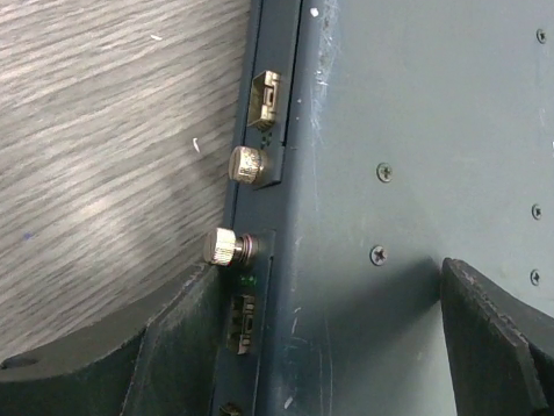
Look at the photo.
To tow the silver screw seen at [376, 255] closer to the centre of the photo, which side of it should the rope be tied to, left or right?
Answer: Left.
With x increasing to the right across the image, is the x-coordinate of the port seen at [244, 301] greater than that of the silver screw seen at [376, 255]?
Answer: No.
